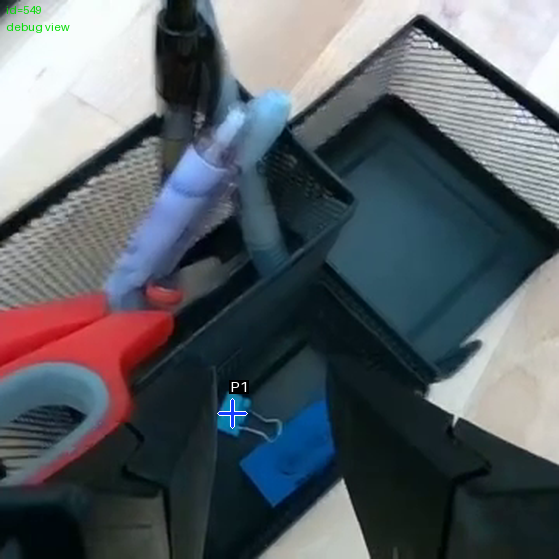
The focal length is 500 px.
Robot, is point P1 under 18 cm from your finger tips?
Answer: yep
